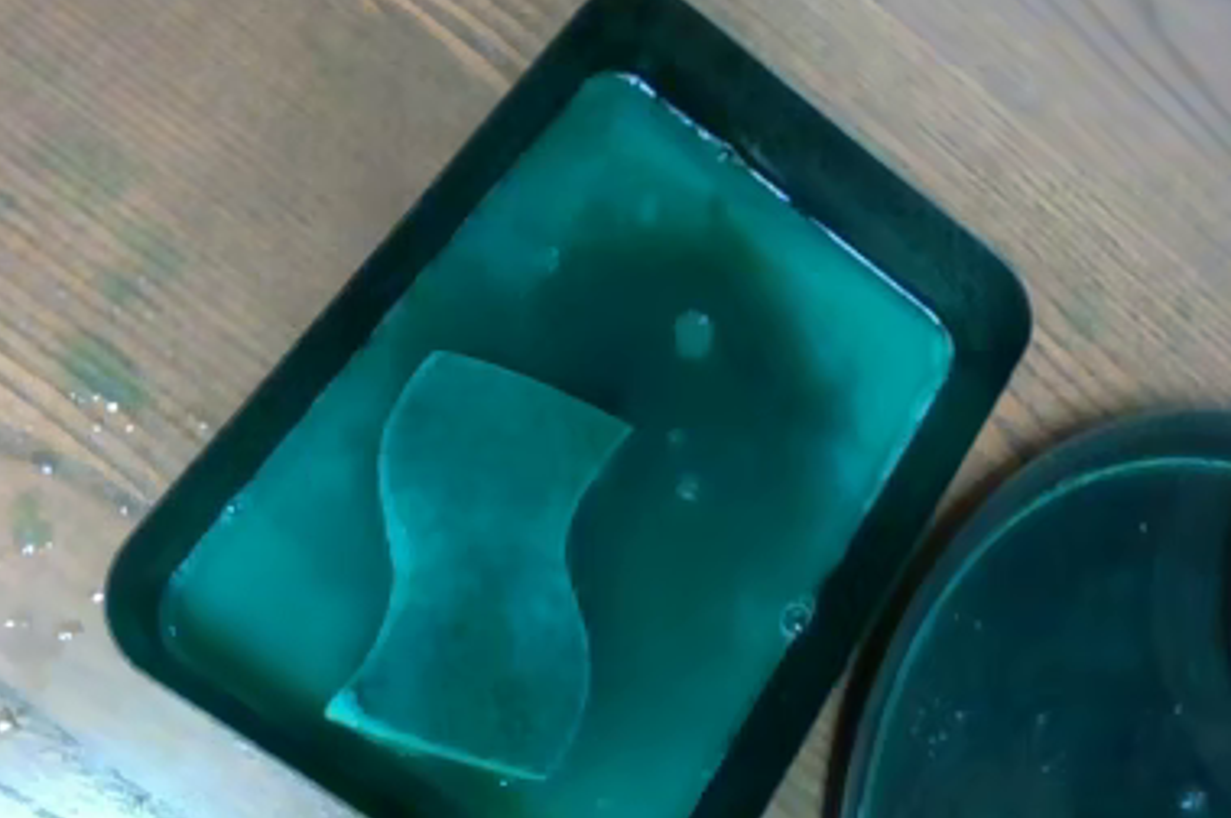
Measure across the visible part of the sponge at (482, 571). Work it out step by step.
Real size ≈ 12.4 cm
Opposite edges: (447, 757), (521, 375)
Size in the image = √((521 - 447)² + (757 - 375)²) = 389 px
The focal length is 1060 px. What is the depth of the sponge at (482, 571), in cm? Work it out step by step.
Depth = focal length · real size / size in the image = 1060 · 12.4 / 389 = 33.8 cm
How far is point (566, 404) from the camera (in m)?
0.347
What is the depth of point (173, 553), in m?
0.306
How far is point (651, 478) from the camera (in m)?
0.353
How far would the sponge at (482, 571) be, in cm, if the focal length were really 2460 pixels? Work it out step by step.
Depth = focal length · real size / size in the image = 2460 · 12.4 / 389 = 78.4 cm
